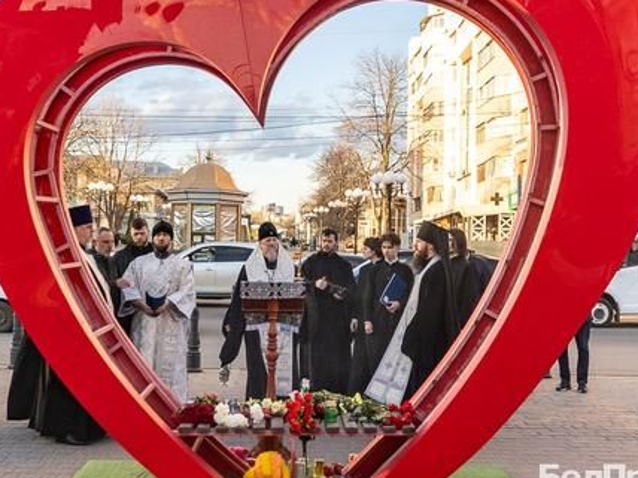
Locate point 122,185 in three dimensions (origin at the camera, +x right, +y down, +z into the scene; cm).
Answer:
(-1108, -303, 4821)

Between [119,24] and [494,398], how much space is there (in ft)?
9.45

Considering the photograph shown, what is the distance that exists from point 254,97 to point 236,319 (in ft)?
13.3

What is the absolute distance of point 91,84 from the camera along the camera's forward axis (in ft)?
16.3

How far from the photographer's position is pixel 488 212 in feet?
139

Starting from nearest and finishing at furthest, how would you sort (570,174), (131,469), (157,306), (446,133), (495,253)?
(570,174) < (131,469) < (157,306) < (495,253) < (446,133)

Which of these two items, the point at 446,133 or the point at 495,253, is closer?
the point at 495,253

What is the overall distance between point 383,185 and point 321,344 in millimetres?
21598

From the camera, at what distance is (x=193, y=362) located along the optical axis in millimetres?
11813

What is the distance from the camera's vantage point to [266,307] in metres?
5.37

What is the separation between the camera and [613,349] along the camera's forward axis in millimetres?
15216

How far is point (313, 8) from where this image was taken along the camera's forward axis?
14.6 ft

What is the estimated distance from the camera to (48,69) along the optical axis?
4594mm

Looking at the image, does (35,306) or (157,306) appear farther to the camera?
(157,306)

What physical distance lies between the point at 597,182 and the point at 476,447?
5.22 feet

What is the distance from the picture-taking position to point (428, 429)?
4811mm

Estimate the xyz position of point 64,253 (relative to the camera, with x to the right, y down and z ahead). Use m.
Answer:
(-1.48, 0.09, 4.99)

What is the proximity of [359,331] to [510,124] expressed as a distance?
31.5 metres

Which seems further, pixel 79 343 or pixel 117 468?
pixel 117 468

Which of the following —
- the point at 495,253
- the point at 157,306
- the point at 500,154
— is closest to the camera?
the point at 157,306

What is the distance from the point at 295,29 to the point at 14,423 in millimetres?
5793

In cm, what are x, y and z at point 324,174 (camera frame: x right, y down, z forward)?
(34, -424, 5664)

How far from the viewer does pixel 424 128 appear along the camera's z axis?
191ft
